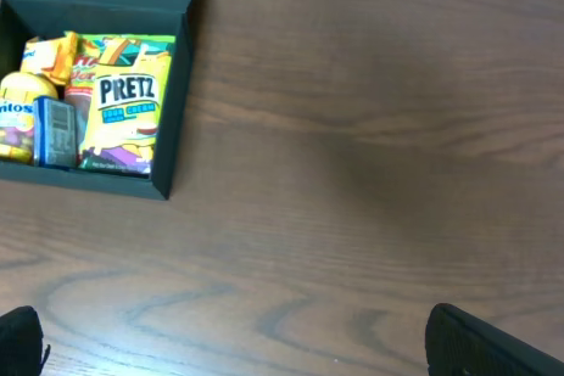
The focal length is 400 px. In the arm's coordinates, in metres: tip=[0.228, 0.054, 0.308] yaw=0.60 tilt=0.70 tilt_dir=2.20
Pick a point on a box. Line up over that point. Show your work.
Box: pixel (87, 4)
Going straight down, the gripper lands at: (237, 311)
Error right in the image ≈ -0.153 m
Error up in the image ≈ 0.301 m
Image right, in the arm's axes = (cos(yaw), sin(yaw)) = (cos(0.60), sin(0.60)) = (0.825, 0.565)
Image up, in the arm's axes = (-sin(yaw), cos(yaw)) = (-0.565, 0.825)
Move = error right × image right + error up × image up = -0.153 × (0.825, 0.565) + 0.301 × (-0.565, 0.825) = (-0.296, 0.162) m
Target = tip + move = (0.228, 0.054) + (-0.296, 0.162) = (-0.068, 0.216) m
Length of the move = √((-0.296)² + 0.162²) = 0.337 m
Lined up to begin with (within 0.02 m)? 0.337 ≥ 0.02, so no
